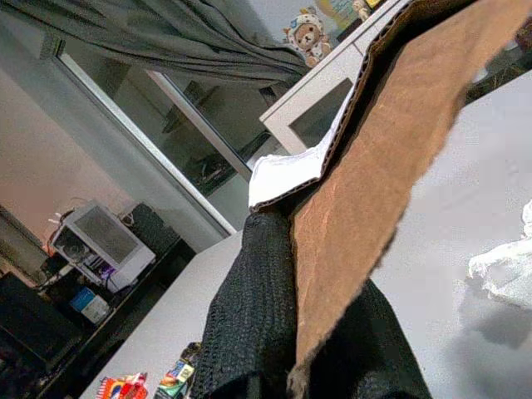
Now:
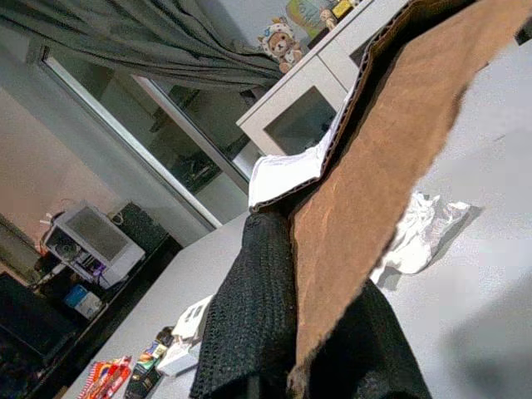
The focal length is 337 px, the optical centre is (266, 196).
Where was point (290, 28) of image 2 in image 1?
[319, 19]
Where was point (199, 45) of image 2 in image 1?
[219, 38]
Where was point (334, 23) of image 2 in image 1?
[368, 13]
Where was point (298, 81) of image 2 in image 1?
[330, 72]
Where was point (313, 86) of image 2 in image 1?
[347, 79]
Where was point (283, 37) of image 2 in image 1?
[310, 29]
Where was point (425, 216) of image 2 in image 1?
out of view
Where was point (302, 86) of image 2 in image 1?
[333, 79]
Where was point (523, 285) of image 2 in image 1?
out of view
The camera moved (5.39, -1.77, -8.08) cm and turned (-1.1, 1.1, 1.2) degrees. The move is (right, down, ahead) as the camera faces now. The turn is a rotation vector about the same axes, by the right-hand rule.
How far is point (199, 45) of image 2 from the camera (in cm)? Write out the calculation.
In image 1: (219, 38)
Lens distortion: small
Without the rotation = (219, 38) rotated by (1.1, -1.1, -1.2) degrees = (209, 31)
Parallax in y = 31 - 45 = -14 px
Pixels from centre = 31 - 196 = -165 px
Depth = (focal length * move down - pixels from centre * move ahead) / parallax = (337 * (-1.77) - (-165) * (-8.08)) / (-14) = (-596.49 - 1333.2) / (-14) = -1929.69 / (-14) = 137.8 cm
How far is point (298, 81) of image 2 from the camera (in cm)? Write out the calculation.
In image 1: (330, 72)
Lens distortion: small
Without the rotation = (330, 72) rotated by (1.1, -1.1, -1.2) degrees = (321, 64)
Parallax in x = 321 - 298 = 23 px
Pixels from centre = 321 - 266 = 55 px
Depth = (focal length * move right - pixels from centre * move ahead) / parallax = (337 * 5.39 - 55 * (-8.08)) / 23 = (1816.43 - (-444.4)) / 23 = 2260.83 / 23 = 98.3 cm
